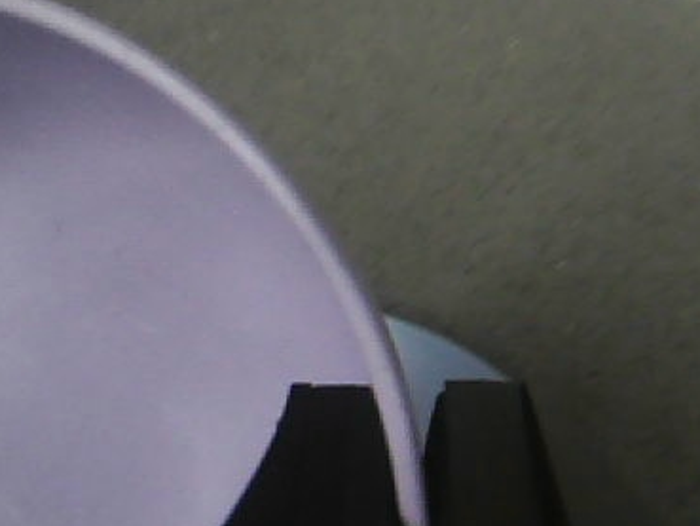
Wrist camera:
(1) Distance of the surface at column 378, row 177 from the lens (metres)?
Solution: 0.45 m
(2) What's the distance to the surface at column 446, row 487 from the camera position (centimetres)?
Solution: 10 cm
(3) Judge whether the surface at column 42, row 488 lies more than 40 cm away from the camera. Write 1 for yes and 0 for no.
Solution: 0
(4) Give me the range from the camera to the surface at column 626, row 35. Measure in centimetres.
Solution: 51 cm
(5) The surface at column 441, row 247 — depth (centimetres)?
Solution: 42 cm
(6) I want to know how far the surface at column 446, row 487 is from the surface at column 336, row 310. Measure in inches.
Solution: 2 in
